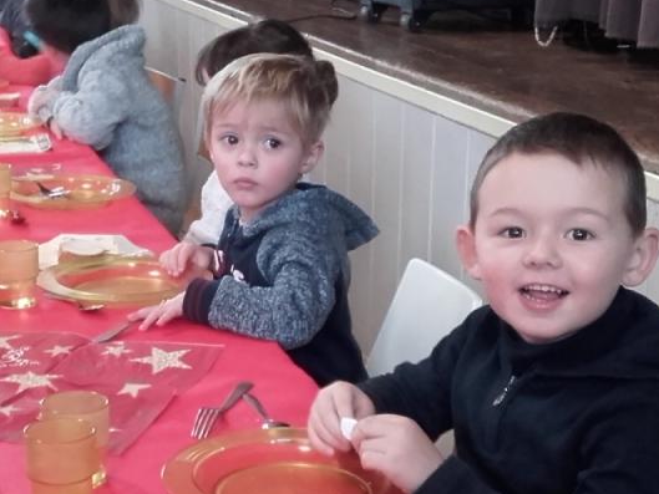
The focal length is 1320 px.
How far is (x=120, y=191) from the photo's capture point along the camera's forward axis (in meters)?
2.52

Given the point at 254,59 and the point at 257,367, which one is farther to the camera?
the point at 254,59

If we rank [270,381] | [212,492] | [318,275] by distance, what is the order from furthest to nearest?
[318,275] → [270,381] → [212,492]

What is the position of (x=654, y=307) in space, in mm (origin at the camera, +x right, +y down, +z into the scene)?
(368, 71, 1518)

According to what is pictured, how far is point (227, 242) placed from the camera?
7.40 feet

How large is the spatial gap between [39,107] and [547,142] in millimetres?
2026

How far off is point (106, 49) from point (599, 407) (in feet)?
6.87

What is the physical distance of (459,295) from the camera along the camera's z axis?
1924 mm

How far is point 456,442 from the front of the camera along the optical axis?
1675mm

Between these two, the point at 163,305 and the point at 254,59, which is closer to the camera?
the point at 163,305

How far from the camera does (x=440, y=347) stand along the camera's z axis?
67.5 inches

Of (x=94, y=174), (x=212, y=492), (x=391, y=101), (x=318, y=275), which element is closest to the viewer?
(x=212, y=492)

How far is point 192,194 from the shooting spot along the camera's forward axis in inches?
158

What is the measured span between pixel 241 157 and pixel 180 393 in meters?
0.70

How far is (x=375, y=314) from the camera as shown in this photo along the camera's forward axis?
11.2 ft

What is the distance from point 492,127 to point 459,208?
9.4 inches

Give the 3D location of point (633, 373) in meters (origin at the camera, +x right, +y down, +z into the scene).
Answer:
(0.32, 0.13, 1.40)

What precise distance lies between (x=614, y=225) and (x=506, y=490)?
1.09 feet

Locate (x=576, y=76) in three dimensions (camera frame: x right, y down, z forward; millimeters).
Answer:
(557, -383, 3074)

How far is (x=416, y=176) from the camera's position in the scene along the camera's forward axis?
3140 millimetres

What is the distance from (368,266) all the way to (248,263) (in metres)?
1.27

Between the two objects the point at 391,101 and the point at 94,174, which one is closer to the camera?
the point at 94,174

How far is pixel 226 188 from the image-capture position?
7.49ft
